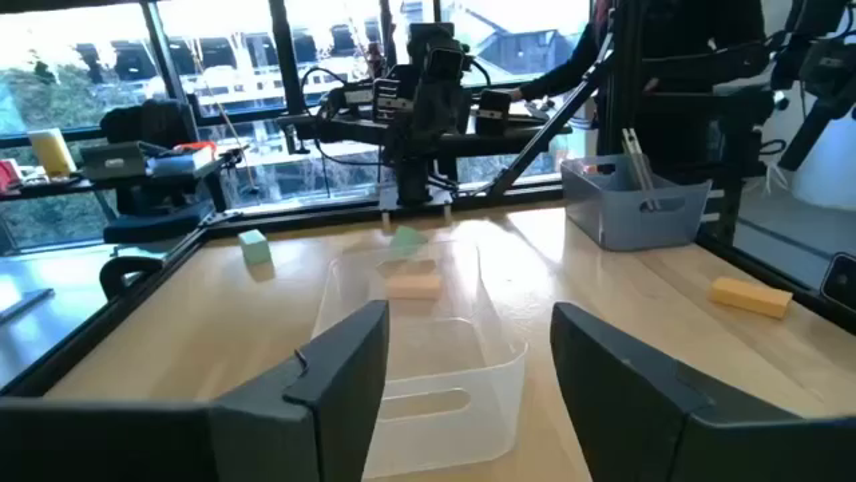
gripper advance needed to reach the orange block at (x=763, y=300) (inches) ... 10
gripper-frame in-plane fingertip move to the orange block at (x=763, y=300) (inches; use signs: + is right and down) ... [+12, +5]
